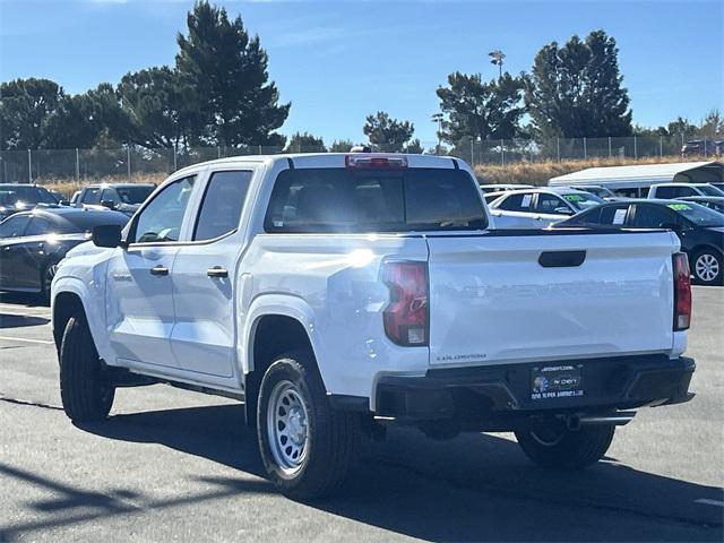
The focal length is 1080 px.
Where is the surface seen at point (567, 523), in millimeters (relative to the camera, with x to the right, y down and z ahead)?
(1070, 1312, 5645)

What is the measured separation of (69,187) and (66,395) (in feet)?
131

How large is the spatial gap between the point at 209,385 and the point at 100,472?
868mm

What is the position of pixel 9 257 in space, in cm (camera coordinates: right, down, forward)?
(-576, -23, 1769)

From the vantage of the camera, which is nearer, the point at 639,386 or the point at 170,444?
the point at 639,386

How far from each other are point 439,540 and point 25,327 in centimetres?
1035

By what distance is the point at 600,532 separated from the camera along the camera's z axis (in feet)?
18.0

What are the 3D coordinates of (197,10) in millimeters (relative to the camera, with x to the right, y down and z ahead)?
(-8654, -13709, 56938)

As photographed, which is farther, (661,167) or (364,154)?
(661,167)

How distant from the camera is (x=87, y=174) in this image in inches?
1873

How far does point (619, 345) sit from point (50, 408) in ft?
16.6

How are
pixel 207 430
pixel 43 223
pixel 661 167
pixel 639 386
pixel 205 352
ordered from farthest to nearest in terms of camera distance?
pixel 661 167, pixel 43 223, pixel 207 430, pixel 205 352, pixel 639 386

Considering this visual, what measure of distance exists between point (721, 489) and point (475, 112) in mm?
68862

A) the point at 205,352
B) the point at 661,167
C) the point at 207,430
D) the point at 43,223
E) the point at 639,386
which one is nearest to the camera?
the point at 639,386

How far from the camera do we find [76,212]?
18.0 metres

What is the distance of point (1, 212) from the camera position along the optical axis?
1071 inches

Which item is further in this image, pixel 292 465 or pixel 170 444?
pixel 170 444

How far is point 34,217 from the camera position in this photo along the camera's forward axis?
1795 cm

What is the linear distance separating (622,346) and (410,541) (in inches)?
61.7

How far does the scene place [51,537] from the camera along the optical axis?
18.0 feet

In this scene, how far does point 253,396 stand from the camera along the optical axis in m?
6.46

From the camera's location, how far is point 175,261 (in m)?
7.21

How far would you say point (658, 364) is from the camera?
5840mm
